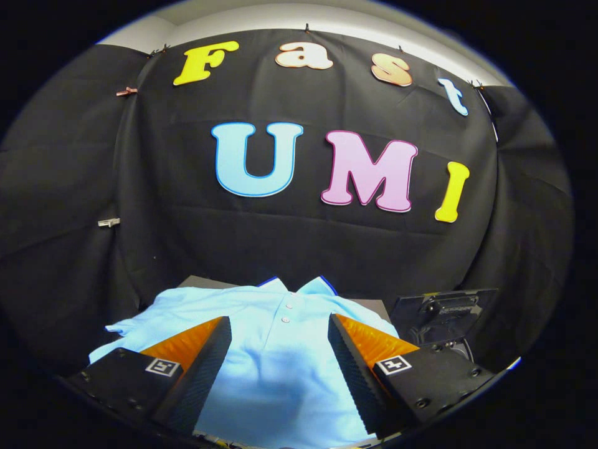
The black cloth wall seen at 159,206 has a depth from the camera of 0.686 m.
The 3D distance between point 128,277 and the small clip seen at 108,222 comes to 0.313 m.
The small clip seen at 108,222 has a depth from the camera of 0.563 m.
